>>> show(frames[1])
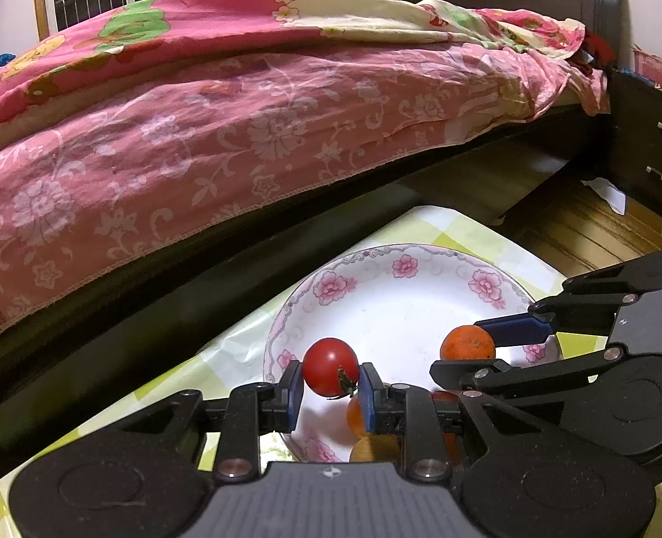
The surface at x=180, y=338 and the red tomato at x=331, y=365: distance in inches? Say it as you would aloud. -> five inches
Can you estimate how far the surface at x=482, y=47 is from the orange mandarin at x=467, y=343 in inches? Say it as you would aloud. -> seventeen inches
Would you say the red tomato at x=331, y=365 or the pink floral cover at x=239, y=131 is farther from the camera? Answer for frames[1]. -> the pink floral cover
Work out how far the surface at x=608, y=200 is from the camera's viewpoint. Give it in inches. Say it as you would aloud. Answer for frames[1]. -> thirty-four inches
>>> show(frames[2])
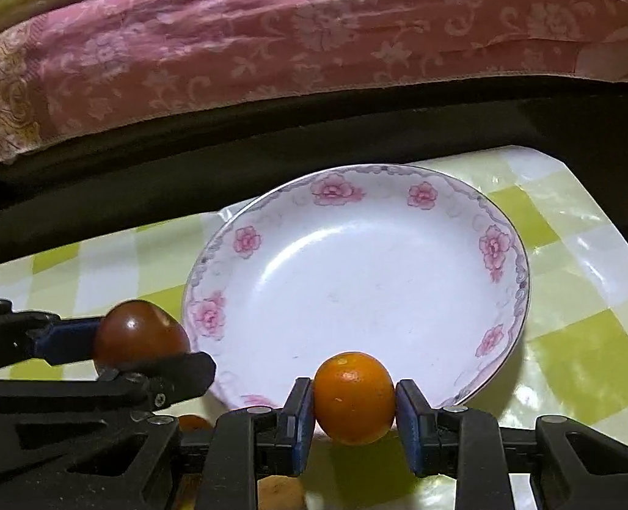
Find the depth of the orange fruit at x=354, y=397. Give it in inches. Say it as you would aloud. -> five inches
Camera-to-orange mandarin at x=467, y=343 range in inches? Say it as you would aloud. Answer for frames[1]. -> seven inches
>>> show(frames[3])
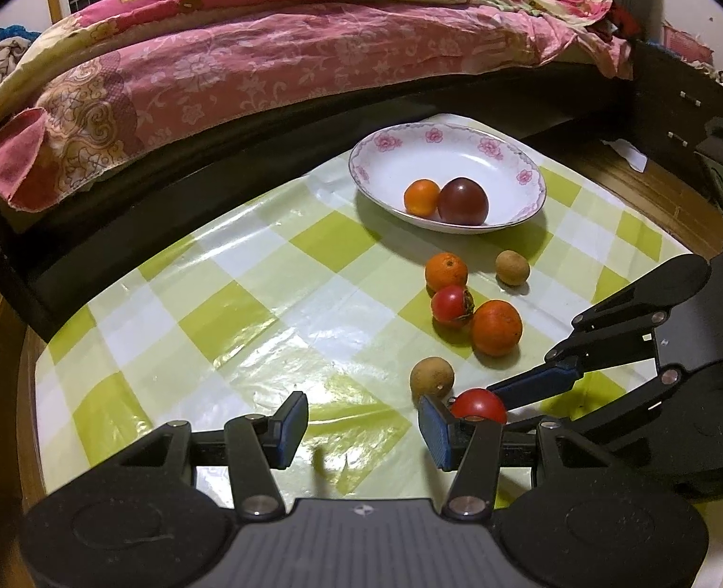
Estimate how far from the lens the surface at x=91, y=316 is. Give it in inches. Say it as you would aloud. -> nine inches
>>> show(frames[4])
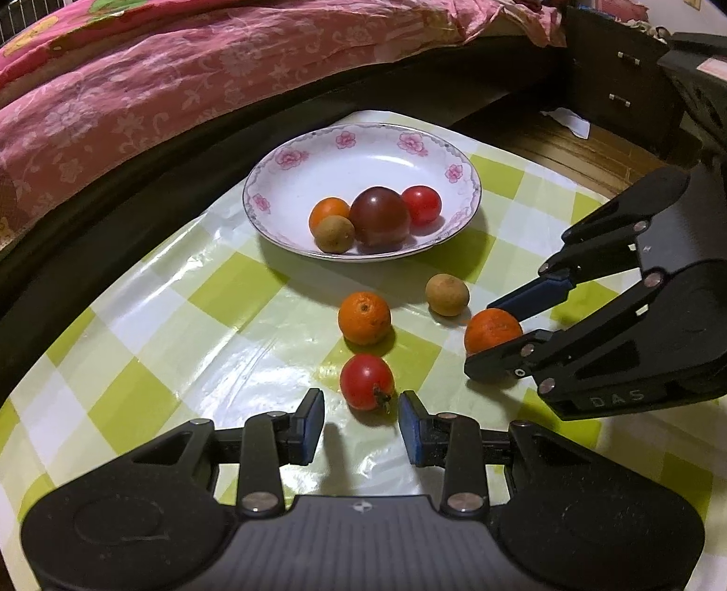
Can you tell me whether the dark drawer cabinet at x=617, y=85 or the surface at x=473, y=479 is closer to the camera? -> the surface at x=473, y=479
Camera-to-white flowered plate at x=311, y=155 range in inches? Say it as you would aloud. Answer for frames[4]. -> twelve inches
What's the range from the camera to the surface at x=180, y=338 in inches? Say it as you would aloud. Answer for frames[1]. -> nine inches
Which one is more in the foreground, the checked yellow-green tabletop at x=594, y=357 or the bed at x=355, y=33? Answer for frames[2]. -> the checked yellow-green tabletop
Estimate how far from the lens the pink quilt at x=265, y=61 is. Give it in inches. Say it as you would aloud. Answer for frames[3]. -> ten inches
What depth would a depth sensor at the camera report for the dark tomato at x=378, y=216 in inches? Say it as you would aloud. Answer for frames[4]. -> nine inches
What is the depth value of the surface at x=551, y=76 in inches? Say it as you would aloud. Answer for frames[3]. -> twenty-two inches
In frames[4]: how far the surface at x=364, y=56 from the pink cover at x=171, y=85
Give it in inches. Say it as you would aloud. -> nine inches
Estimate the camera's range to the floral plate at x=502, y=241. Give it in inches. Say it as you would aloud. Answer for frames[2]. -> nine inches
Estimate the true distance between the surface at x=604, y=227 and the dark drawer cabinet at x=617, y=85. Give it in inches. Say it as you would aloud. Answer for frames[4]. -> fifty-four inches
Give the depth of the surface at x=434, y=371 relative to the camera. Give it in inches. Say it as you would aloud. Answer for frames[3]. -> seven inches
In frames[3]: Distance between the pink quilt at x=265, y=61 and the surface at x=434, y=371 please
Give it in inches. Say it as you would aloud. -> twelve inches
